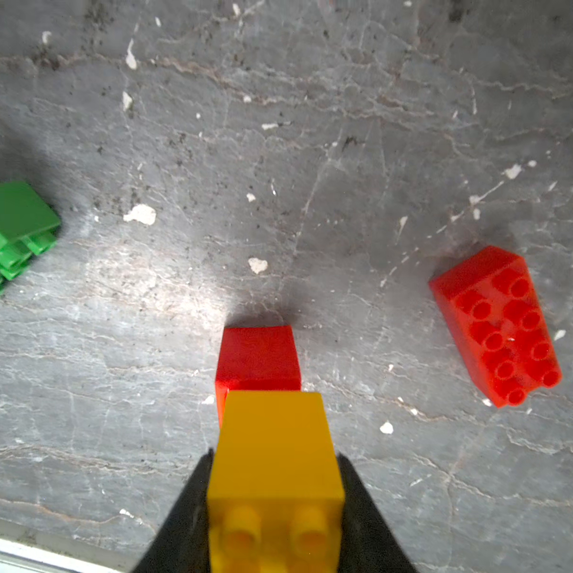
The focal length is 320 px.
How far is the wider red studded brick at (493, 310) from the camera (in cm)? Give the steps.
Real size ≈ 6.6 cm
Opposite edges: (470, 258), (530, 391)
Apparent size = √((530 − 470)² + (391 − 258)²) = 146 px
Depth = focal length × real size ÷ apparent size = 320 × 6.6 ÷ 146 = 14.5 cm
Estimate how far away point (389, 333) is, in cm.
15.7
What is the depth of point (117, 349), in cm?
15.1
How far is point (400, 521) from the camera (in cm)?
20.4
